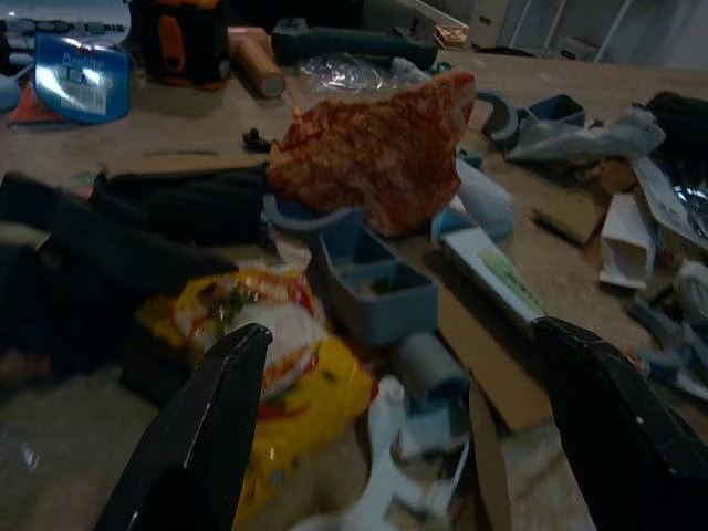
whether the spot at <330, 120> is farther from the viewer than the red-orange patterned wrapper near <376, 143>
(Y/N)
Y
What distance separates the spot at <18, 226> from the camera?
0.189 metres
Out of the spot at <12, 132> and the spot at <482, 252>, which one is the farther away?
the spot at <12, 132>
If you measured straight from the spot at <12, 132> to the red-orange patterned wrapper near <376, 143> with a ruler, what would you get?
0.312 metres
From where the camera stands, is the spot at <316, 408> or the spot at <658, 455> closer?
the spot at <658, 455>
